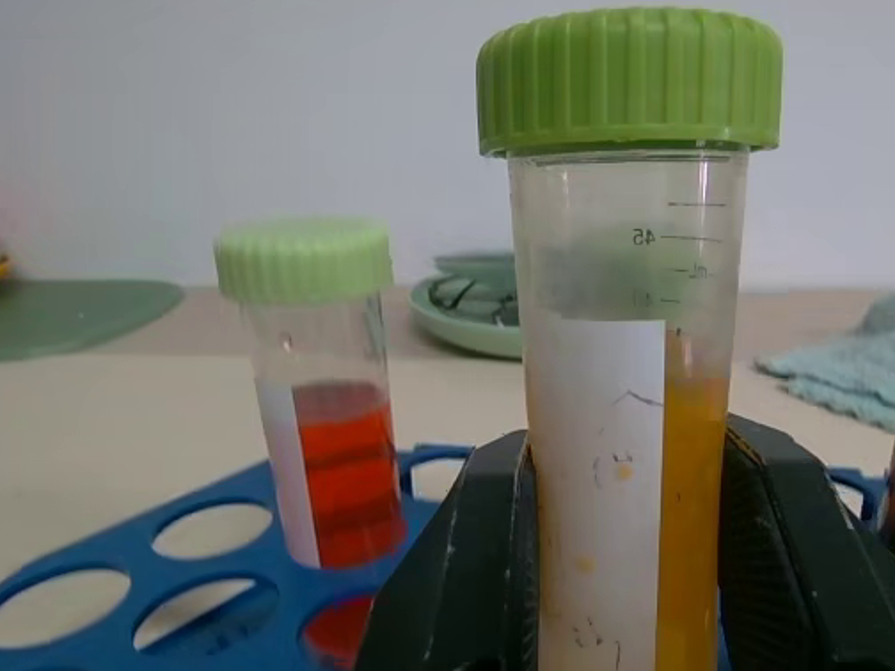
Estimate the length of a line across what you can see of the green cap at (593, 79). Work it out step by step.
Physical size: about 3.3 cm
Endpoints: (476, 82), (780, 76)
Size in the image = sqrt((780 - 476)^2 + (82 - 76)^2) = 304 px
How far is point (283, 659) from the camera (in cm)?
13.0
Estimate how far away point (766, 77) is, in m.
0.073
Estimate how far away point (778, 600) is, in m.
0.065
